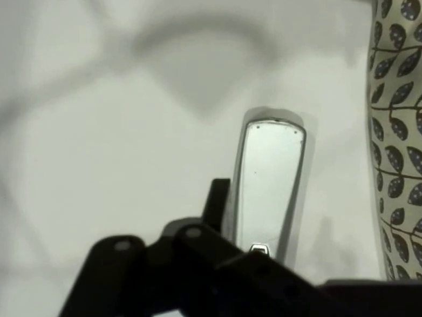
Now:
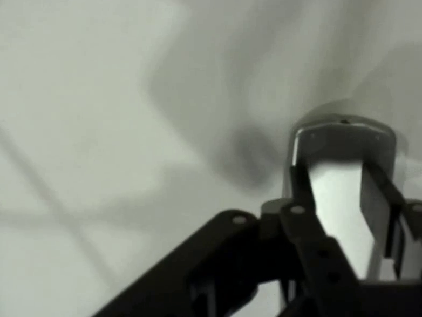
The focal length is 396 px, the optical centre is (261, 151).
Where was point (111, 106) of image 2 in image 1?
[128, 99]
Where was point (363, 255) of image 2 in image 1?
[284, 207]
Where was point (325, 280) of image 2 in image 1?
on the gripper
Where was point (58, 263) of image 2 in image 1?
[71, 207]
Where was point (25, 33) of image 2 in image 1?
[76, 46]
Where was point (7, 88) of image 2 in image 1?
[56, 80]
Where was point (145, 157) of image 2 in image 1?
[147, 135]
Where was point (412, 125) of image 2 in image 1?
[315, 127]
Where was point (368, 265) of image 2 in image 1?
[286, 214]
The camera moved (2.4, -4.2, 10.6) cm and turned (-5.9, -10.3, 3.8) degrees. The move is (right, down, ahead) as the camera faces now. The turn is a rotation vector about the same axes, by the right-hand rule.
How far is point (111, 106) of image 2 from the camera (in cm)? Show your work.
In image 1: (128, 99)
Lens distortion: small
Corrected for the turn = (128, 99) rotated by (5.9, 10.3, -3.8) degrees = (198, 66)
Disparity in x = 198 - 111 = 87 px
Pixels from centre = 198 - 261 = -63 px
Depth = (focal length * move right - pixels from centre * move ahead) / disparity = (396 * 2.4 - (-63) * 10.6) / 87 = (950.4 - (-667.8)) / 87 = 1618.2 / 87 = 18.6 cm
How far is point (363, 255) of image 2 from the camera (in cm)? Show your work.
In image 1: (284, 207)
Lens distortion: small
Corrected for the turn = (284, 207) rotated by (5.9, 10.3, -3.8) degrees = (359, 163)
Disparity in y = 163 - 255 = -92 px
Pixels from centre = 163 - 151 = 12 px
Depth = (focal length * move down - pixels from centre * move ahead) / disparity = (396 * (-4.2) - 12 * 10.6) / (-92) = (-1663.2 - 127.2) / (-92) = -1790.4 / (-92) = 19.5 cm
